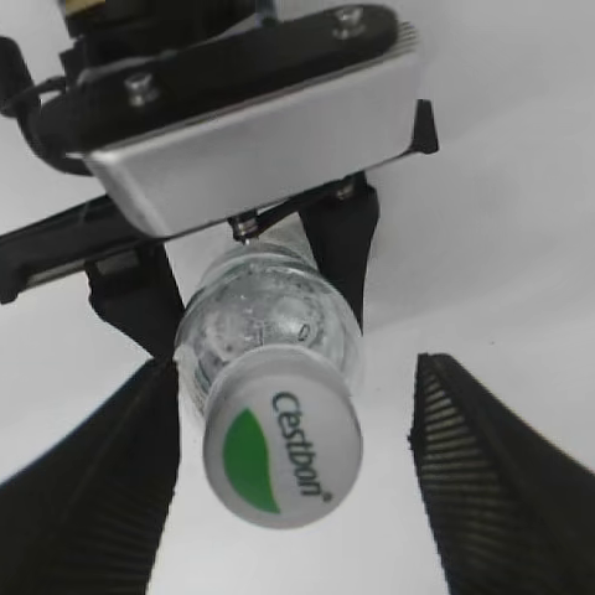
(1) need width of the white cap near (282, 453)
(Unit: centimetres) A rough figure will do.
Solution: 3cm
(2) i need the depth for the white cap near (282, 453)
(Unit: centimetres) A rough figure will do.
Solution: 11cm
